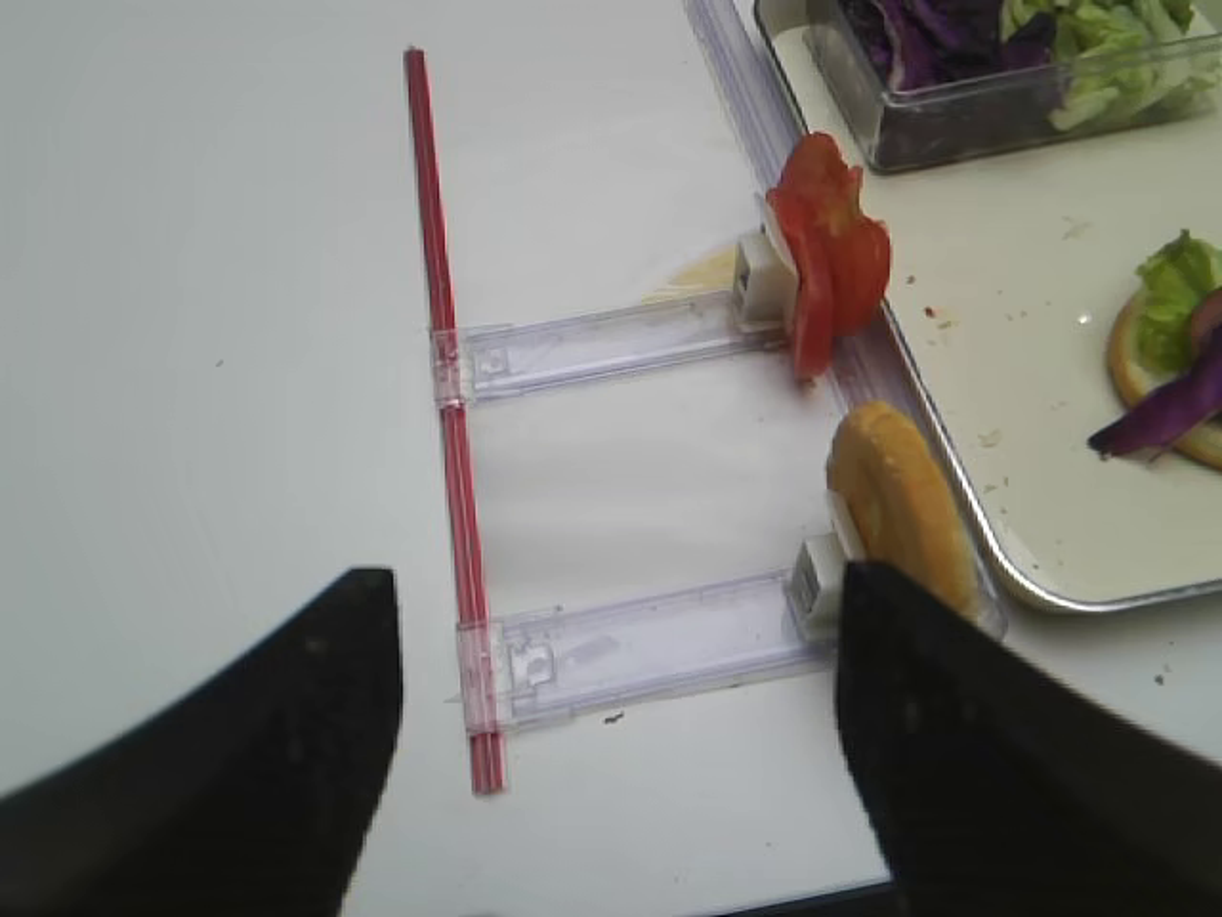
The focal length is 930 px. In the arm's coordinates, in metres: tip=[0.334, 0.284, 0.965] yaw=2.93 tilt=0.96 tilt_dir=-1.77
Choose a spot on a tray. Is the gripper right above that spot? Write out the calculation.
Tray: at (1020, 247)
Spot straight below the gripper: (624, 871)
Error right in the picture ~ 0.181 m
Error up in the picture ~ 0.251 m
Picture right, in the arm's axes = (cos(yaw), sin(yaw)) = (cos(2.93), sin(2.93)) = (-0.978, 0.210)
Picture up, in the arm's axes = (-sin(yaw), cos(yaw)) = (-0.210, -0.978)
Move = error right * picture right + error up * picture up = 0.181 * (-0.978, 0.210) + 0.251 * (-0.210, -0.978) = (-0.230, -0.207) m
Target = tip + move = (0.334, 0.284) + (-0.230, -0.207) = (0.104, 0.077) m
Length of the move = sqrt((-0.230)**2 + (-0.207)**2) = 0.309 m
Lined up (within 0.02 m)? 0.309 >= 0.02, so no
